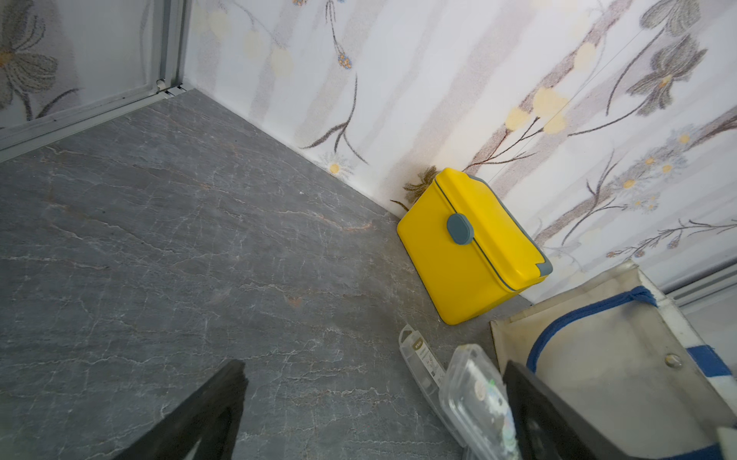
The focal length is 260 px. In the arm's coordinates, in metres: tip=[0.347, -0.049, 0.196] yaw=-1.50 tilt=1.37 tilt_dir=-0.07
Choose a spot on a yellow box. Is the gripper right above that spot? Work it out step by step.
Yellow box: pixel (477, 259)
Where the gripper would land: below the image
Gap right in the image: about 0.223 m
Gap up in the image: about 0.215 m
Image right, in the arm's axes = (cos(yaw), sin(yaw)) = (cos(-1.50), sin(-1.50)) = (0.071, -0.997)
Image up, in the arm's axes = (-sin(yaw), cos(yaw)) = (0.997, 0.071)
Move = gap right * image right + gap up * image up = 0.223 * (0.071, -0.997) + 0.215 * (0.997, 0.071) = (0.230, -0.207) m
Goal = tip + move = (0.347, -0.049) + (0.230, -0.207) = (0.577, -0.256) m
Length of the move = sqrt(0.230^2 + (-0.207)^2) = 0.309 m
Lined up (within 0.02 m)? 0.309 >= 0.02, so no
